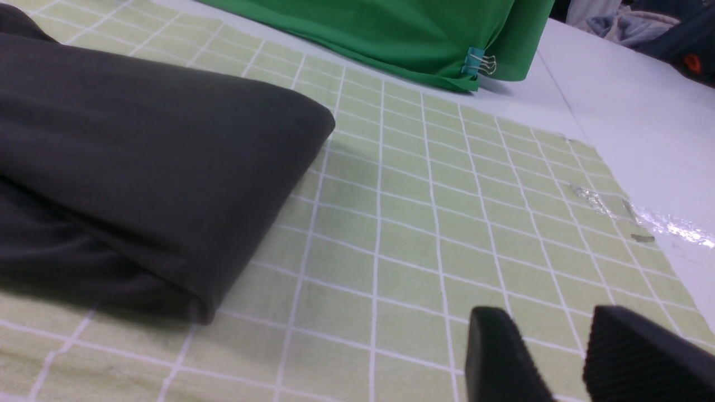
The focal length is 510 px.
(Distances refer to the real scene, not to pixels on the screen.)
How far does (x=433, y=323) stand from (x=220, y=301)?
0.136 meters

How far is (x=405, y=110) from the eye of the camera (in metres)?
0.572

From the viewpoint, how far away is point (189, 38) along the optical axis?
0.536m

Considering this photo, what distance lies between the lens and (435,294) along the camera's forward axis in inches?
13.68

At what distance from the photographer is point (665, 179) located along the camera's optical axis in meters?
0.655

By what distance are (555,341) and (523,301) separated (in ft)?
0.119

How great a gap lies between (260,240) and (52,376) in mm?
124

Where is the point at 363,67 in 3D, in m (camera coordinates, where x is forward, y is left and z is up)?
(0.632, 0.005, 0.178)

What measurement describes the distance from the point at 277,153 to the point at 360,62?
13.46 inches

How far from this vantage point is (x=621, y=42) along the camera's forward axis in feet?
4.679

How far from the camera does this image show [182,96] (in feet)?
1.136

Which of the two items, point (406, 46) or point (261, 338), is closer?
point (261, 338)

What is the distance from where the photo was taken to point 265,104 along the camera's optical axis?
374 millimetres

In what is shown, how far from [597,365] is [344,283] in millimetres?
230

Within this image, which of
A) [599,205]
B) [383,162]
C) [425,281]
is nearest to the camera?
[425,281]

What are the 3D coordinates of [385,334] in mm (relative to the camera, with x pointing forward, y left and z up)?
(307, -10, -75)

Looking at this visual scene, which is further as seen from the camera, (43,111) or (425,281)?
(425,281)

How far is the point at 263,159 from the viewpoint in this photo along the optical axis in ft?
1.067

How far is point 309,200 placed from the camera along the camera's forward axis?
1.258 ft

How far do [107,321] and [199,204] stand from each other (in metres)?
0.073

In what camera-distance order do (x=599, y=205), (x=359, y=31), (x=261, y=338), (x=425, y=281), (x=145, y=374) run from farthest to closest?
(x=359, y=31) > (x=599, y=205) > (x=425, y=281) > (x=261, y=338) > (x=145, y=374)

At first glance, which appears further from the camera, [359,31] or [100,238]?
[359,31]

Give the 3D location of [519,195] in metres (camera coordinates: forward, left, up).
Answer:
(0.498, -0.149, 0.015)
